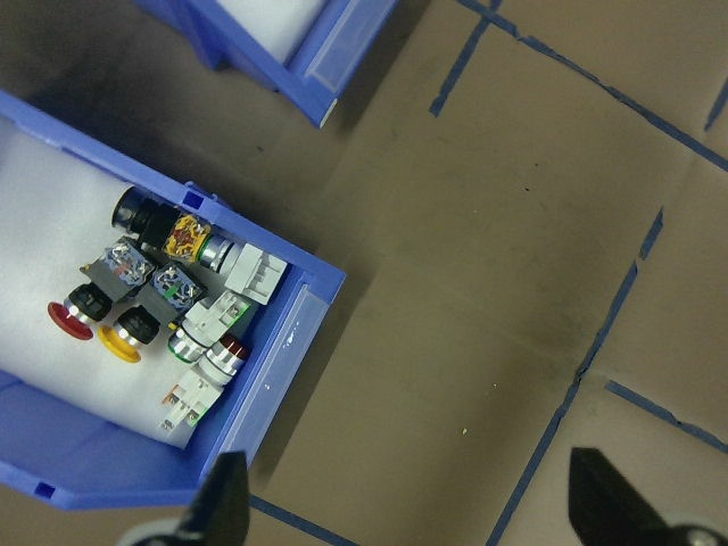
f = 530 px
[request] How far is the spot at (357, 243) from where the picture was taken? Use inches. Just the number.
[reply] 18.1
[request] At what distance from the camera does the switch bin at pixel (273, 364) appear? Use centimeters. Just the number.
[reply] 39.1
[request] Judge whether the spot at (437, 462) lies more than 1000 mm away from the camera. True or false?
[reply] False.
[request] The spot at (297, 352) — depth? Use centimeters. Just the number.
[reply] 40.4
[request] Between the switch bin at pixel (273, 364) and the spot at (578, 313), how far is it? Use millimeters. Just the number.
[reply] 282
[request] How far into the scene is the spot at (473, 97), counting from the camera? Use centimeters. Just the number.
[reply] 46.9
